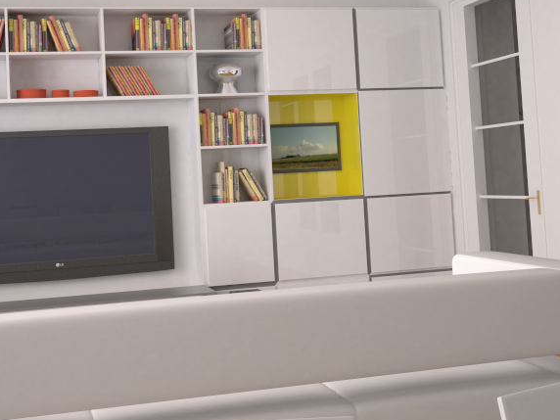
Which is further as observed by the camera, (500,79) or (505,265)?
(500,79)

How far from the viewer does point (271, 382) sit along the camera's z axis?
2549mm

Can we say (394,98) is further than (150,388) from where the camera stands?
Yes

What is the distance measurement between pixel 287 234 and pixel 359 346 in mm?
3939

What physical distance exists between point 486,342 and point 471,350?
55 millimetres

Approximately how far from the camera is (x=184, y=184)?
662cm

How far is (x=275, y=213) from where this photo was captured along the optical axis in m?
6.53

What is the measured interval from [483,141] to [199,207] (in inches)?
86.4

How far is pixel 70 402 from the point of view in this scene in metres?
2.38

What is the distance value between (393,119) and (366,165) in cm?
43

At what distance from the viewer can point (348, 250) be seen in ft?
22.0

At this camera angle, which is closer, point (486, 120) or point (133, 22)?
point (133, 22)

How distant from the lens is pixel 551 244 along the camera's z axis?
226 inches

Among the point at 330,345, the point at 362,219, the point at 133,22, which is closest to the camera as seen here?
the point at 330,345

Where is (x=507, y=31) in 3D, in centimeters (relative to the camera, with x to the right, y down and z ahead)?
(182, -142, 689)

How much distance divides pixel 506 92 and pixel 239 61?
7.00ft

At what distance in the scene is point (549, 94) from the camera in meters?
5.60

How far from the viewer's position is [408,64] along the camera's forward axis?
6.81 m

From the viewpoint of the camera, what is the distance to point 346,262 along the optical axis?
22.0 ft

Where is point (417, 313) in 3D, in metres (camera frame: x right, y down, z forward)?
(0.41, 0.31, 2.68)

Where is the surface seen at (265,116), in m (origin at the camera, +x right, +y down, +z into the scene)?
(-0.11, -0.70, 6.53)

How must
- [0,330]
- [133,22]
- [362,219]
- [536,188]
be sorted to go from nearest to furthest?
[0,330] < [536,188] < [133,22] < [362,219]

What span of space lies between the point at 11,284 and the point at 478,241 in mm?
3449
